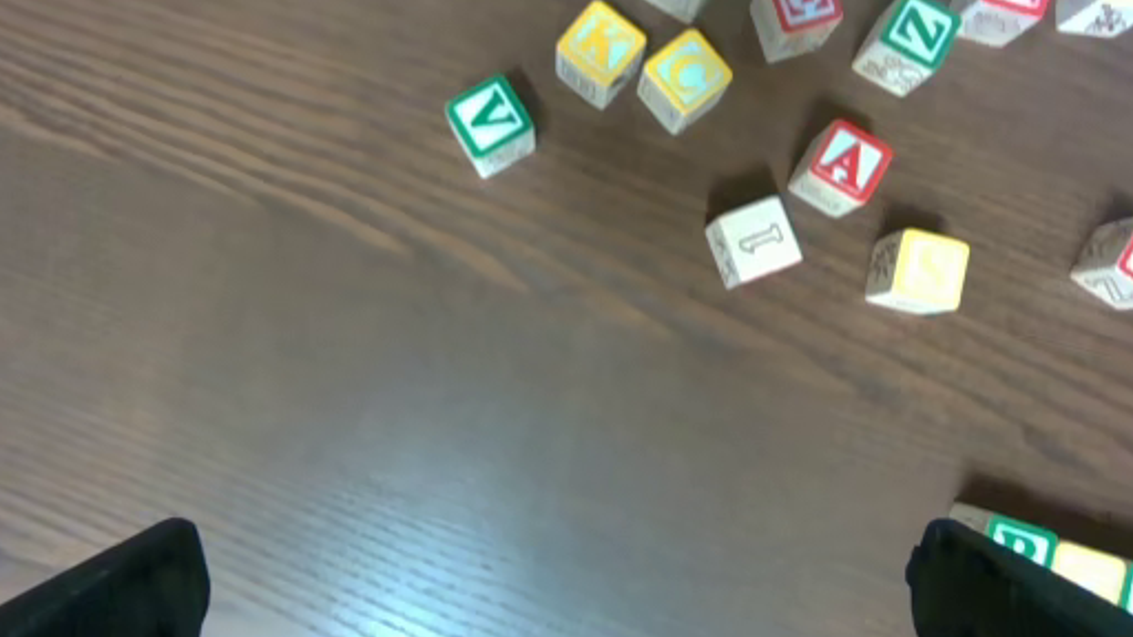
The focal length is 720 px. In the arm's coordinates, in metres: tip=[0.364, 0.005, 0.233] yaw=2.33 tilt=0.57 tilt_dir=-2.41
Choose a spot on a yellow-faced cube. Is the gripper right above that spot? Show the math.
Yellow-faced cube: pixel (603, 43)
Going straight down, the gripper lands at: (538, 438)
Offset right in the image: about 0.027 m
Offset up in the image: about 0.176 m
Image right, in the arm's axes = (cos(yaw), sin(yaw)) = (cos(2.33), sin(2.33)) = (-0.688, 0.725)
Image up, in the arm's axes = (-sin(yaw), cos(yaw)) = (-0.725, -0.688)
Move = offset right * image right + offset up * image up = 0.027 * (-0.688, 0.725) + 0.176 * (-0.725, -0.688) = (-0.146, -0.102) m
Goal = tip + move = (0.364, 0.005) + (-0.146, -0.102) = (0.218, -0.097) m
Distance to move = sqrt((-0.146)^2 + (-0.102)^2) = 0.178 m
Lined up (within 0.02 m)? 0.178 >= 0.02, so no
